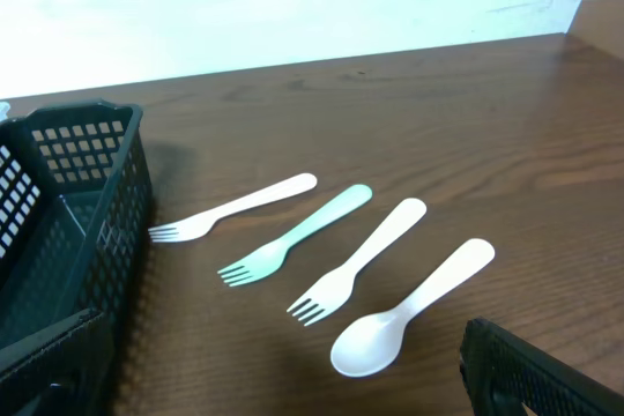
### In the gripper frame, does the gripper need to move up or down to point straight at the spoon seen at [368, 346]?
down

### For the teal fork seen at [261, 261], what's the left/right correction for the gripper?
left 18 mm

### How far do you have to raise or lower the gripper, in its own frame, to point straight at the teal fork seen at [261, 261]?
down 91 mm

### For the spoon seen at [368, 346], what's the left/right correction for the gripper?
right 53 mm

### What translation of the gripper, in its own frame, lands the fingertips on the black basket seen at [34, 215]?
left 228 mm, down 77 mm, forward 231 mm

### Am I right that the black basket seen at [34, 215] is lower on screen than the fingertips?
no

